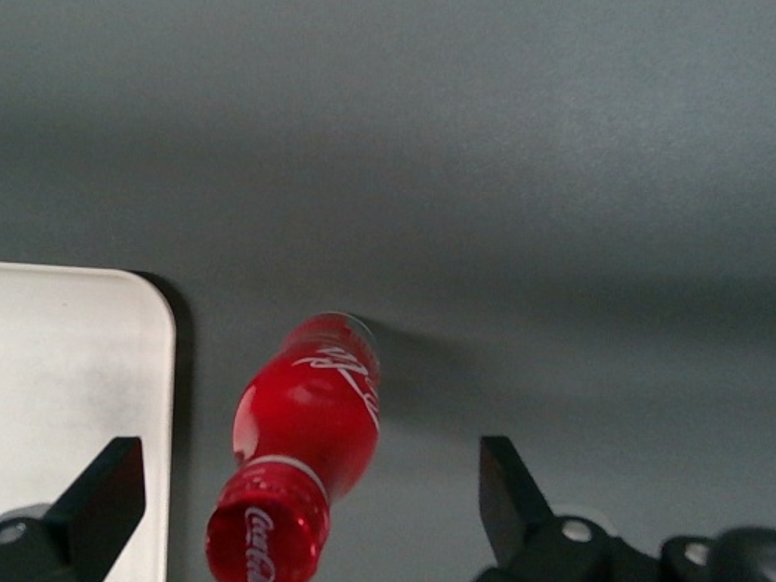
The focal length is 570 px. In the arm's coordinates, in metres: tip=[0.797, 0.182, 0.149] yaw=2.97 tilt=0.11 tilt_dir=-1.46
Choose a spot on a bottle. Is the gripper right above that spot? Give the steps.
Bottle: pixel (306, 429)
Spot straight below the gripper: (305, 447)
Offset right in the image ≈ -0.001 m
Offset up in the image ≈ 0.001 m
Image right, in the arm's axes = (cos(yaw), sin(yaw)) = (cos(2.97), sin(2.97)) = (-0.985, 0.171)
Image up, in the arm's axes = (-sin(yaw), cos(yaw)) = (-0.171, -0.985)
Move = offset right × image right + offset up × image up = -0.001 × (-0.985, 0.171) + 0.001 × (-0.171, -0.985) = (0.001, -0.001) m
Target = tip + move = (0.797, 0.182) + (0.001, -0.001) = (0.798, 0.181) m
Length of the move = √(0.001² + (-0.001)²) = 0.001 m
Lined up (within 0.02 m)? 0.001 < 0.02, so yes
